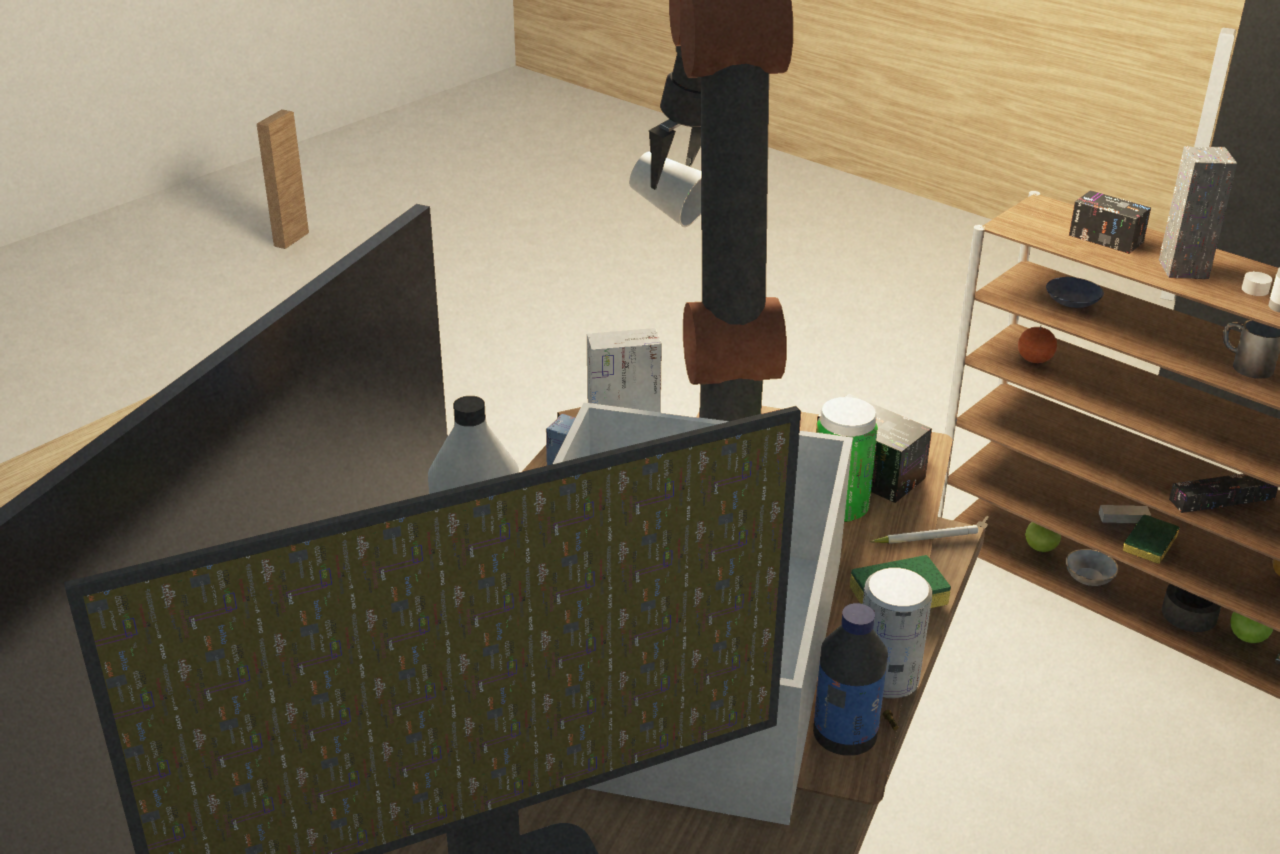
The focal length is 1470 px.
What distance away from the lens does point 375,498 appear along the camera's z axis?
6.203 ft

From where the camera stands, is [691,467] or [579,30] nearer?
[691,467]

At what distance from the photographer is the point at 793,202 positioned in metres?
4.65

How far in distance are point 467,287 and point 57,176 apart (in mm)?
1331

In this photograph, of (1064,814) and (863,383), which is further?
(863,383)

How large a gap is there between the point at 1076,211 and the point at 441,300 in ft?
6.31

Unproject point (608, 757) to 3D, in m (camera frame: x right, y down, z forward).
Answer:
(-0.026, 0.268, 1.194)

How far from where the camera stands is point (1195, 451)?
2.68 metres

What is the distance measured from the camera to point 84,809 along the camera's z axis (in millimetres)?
1485

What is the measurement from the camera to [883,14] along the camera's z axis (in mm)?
4513

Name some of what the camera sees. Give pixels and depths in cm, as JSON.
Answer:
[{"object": "cup", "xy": [670, 189], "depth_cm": 209.1}, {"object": "pen", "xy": [928, 535], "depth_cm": 170.9}]

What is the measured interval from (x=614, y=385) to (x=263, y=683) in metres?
0.81

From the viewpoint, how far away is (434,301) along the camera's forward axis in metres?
1.92

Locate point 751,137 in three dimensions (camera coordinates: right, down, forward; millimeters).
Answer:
(122, -317, 1613)

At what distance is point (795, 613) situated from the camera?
5.242 feet

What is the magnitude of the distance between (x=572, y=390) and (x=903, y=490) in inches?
78.13

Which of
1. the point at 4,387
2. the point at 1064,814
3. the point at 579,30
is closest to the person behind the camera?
the point at 1064,814

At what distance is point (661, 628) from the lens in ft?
3.75
